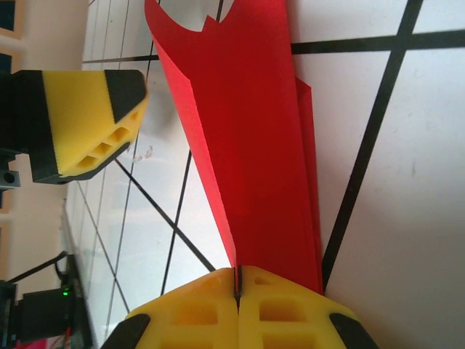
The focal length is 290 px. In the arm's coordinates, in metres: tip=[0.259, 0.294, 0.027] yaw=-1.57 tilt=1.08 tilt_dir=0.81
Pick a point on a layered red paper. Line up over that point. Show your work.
Layered red paper: pixel (248, 123)
Going straight down, the gripper lands at: (277, 278)
Error right in the image ≈ 0.001 m
Error up in the image ≈ 0.056 m
Image right, in the arm's axes = (cos(yaw), sin(yaw)) = (cos(-1.57), sin(-1.57)) = (0.001, -1.000)
Image up, in the arm's axes = (-sin(yaw), cos(yaw)) = (1.000, 0.001)
Move = error right · image right + error up · image up = 0.001 · (0.001, -1.000) + 0.056 · (1.000, 0.001) = (0.056, -0.001) m
Target = tip + move = (0.259, 0.294) + (0.056, -0.001) = (0.315, 0.293) m
Distance to move = √(0.056² + (-0.001)²) = 0.056 m
Lined up already (within 0.02 m)? 0.056 ≥ 0.02, so no
